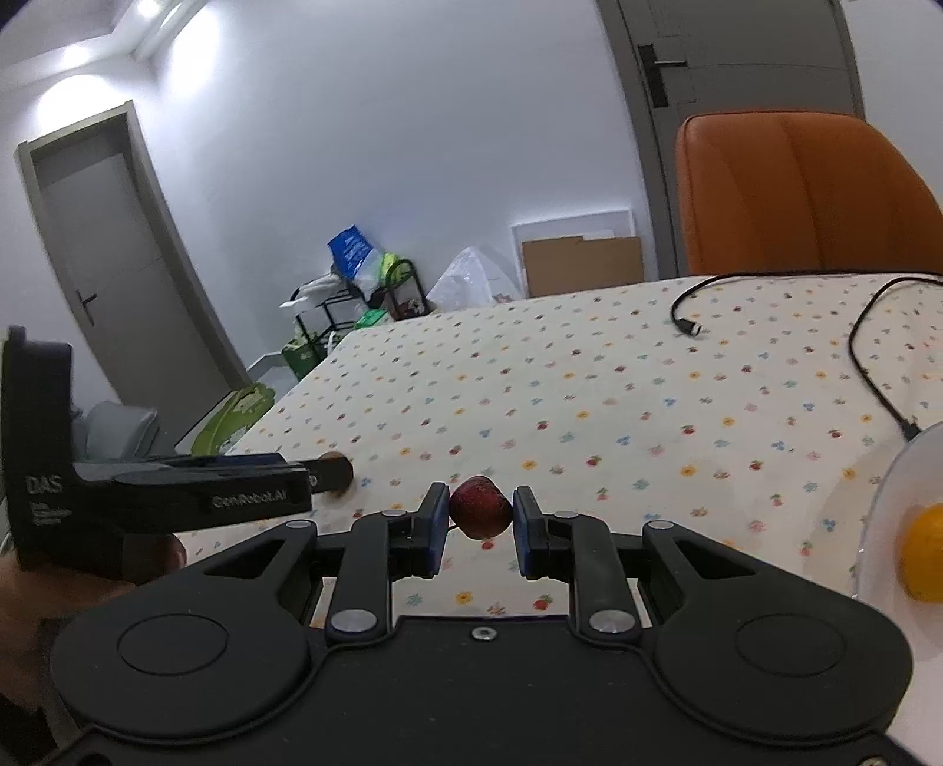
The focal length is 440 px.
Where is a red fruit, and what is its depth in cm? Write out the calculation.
Pixel: (479, 509)
Endpoints: (459, 486), (500, 533)
Span in the image = √((500 - 459)² + (533 - 486)²) = 62 px
Real span ≈ 1.9 cm
Depth = focal length × real span / span in the image = 440 × 1.9 / 62 = 13.5 cm
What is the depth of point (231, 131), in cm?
169.1
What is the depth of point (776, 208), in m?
0.414
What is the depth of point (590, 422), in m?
0.263
